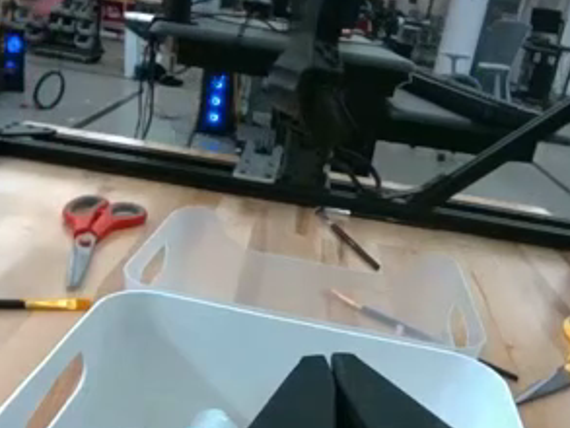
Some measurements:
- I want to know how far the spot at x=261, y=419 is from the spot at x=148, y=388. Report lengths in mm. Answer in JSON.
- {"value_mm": 256}
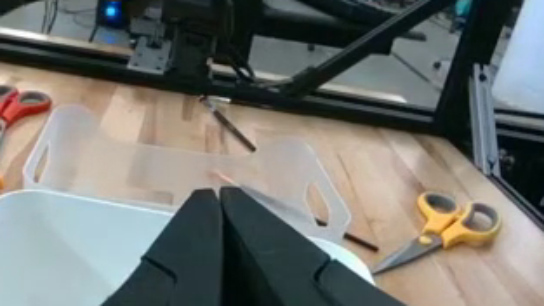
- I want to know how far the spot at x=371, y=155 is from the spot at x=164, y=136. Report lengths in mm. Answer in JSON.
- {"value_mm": 245}
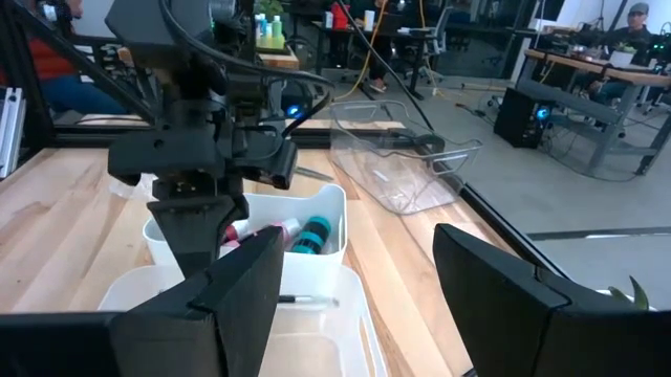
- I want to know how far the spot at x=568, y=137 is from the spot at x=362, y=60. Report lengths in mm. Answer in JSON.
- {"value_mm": 2530}
